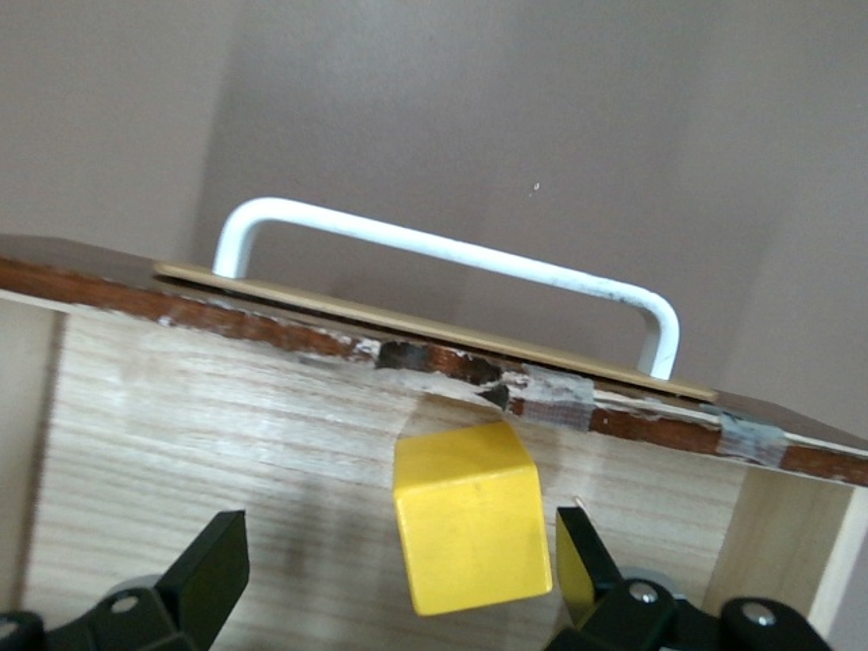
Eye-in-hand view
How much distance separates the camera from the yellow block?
171 mm
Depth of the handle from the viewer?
176 mm
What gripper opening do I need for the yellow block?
47 mm
